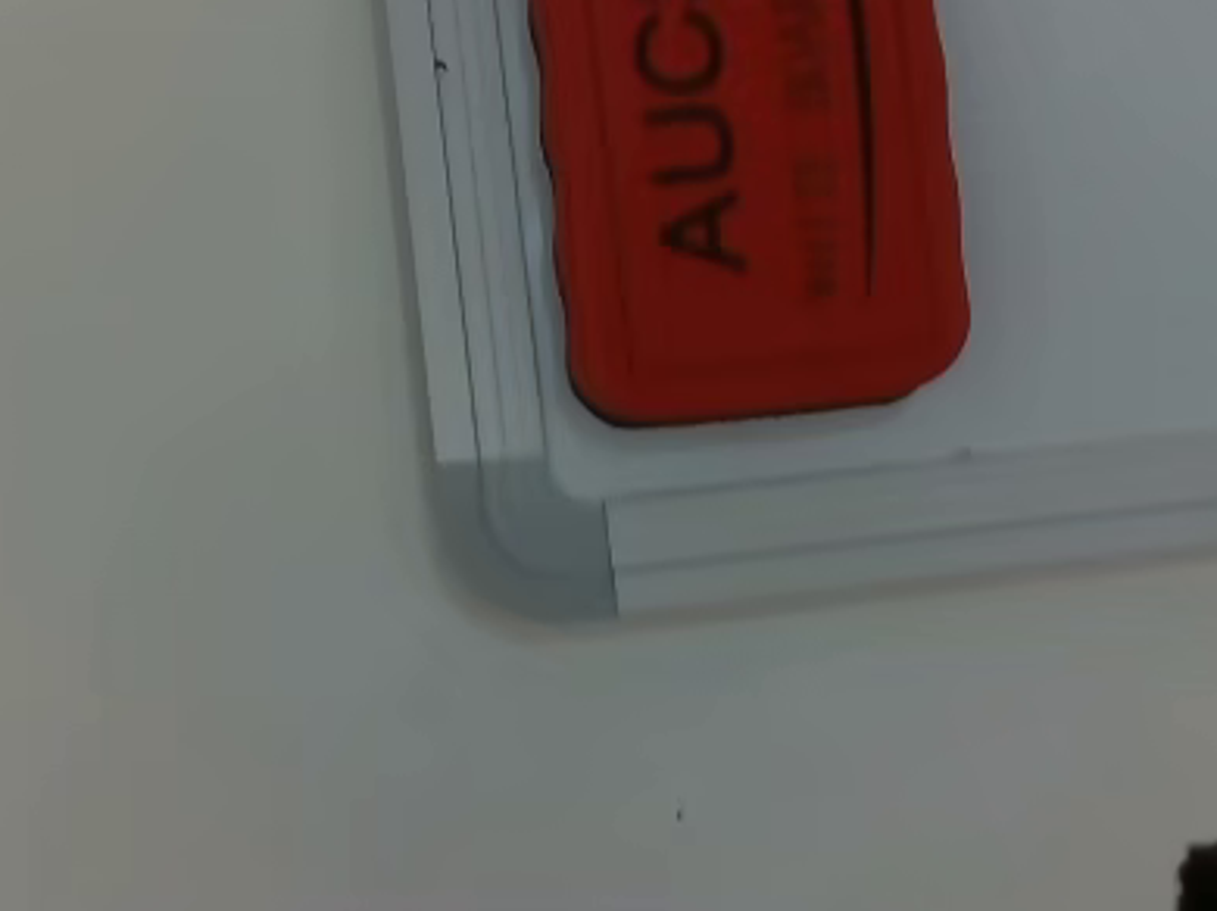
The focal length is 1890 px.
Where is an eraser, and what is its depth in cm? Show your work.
Location: (744, 95)
Edge pixels: (542, 68), (937, 28)
Size in pixels = √((937 − 542)² + (68 − 28)²) = 397 px
True size ≈ 5.9 cm
Distance from the camera = focal length × true size / size in pixels = 1890 × 5.9 / 397 = 28.1 cm
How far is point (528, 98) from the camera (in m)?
0.301
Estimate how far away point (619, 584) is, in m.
0.290
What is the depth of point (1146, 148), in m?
0.302
